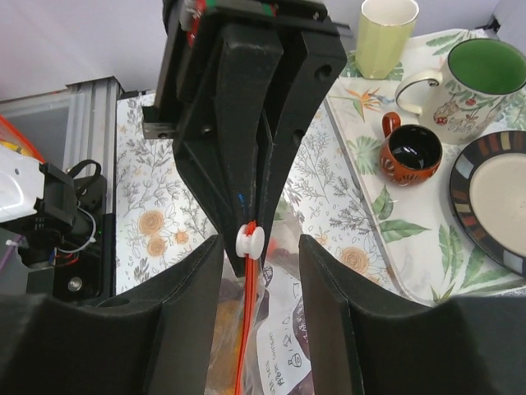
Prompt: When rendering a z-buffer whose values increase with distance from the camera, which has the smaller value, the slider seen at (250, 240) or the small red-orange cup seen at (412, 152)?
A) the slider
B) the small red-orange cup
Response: A

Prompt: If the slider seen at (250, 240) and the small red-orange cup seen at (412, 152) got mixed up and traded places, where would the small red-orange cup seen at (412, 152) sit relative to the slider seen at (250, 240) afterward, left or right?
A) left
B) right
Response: A

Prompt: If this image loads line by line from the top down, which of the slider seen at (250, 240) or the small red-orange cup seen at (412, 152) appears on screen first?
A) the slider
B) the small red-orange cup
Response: B

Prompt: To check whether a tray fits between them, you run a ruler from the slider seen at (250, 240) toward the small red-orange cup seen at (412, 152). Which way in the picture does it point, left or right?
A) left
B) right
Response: B

